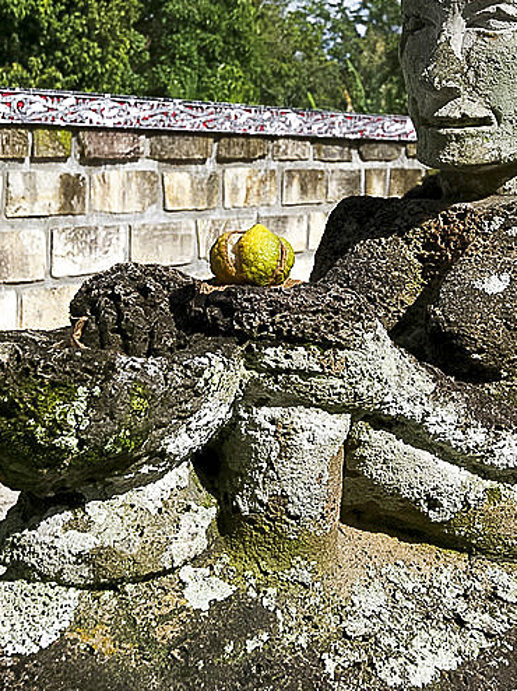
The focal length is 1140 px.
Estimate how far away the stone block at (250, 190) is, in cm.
698.0
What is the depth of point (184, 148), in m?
6.496
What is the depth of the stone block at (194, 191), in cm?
661.9
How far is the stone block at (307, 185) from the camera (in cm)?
737.5
